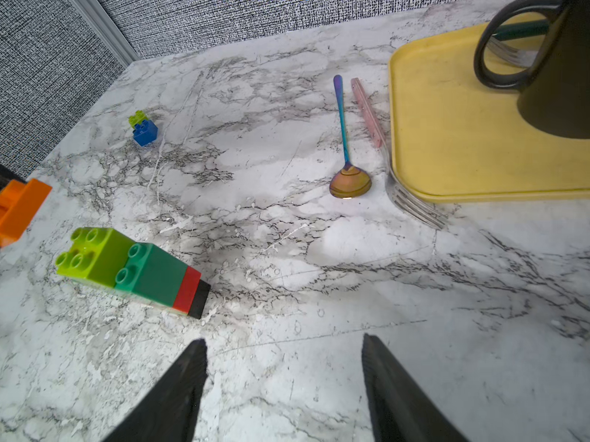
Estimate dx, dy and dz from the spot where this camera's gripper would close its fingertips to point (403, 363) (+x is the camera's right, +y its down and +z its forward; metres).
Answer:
(0.079, 0.043, 0.080)

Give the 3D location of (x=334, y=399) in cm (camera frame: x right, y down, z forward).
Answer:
(2.7, 11.6, 17.8)

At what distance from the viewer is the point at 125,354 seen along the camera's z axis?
0.795 feet

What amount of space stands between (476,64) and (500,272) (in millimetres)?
176

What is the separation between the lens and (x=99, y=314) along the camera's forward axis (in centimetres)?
27.7

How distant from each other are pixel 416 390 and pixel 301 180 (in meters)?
0.231

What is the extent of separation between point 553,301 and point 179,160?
426mm

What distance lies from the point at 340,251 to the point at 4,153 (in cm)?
80.1

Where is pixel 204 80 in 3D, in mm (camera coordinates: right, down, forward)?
(-184, -265, 483)

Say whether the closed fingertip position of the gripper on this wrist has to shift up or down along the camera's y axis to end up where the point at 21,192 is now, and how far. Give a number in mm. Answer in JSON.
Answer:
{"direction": "up", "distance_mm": 62}

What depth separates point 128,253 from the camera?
0.529 ft

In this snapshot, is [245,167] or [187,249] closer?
[187,249]

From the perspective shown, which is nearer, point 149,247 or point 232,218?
point 149,247

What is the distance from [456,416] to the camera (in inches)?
6.21

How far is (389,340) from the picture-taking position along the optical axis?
0.608 ft

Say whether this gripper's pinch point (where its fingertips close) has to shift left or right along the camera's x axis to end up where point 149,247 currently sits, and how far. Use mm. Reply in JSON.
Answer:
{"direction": "left", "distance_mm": 95}

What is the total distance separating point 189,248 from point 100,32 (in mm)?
765

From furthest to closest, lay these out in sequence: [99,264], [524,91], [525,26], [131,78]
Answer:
1. [131,78]
2. [525,26]
3. [524,91]
4. [99,264]

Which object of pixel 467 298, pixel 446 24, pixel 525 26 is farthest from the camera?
pixel 446 24

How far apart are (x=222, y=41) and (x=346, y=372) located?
0.649 m

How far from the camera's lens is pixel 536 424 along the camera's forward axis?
14.8 cm

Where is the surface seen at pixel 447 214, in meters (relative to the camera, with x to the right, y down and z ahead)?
(0.128, -0.006, 0.216)

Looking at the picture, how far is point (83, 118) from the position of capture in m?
0.593

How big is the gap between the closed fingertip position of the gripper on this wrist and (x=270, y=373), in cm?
12.0

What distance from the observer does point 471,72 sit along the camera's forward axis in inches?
10.99

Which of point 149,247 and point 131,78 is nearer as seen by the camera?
point 149,247

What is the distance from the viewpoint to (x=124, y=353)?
24.3cm
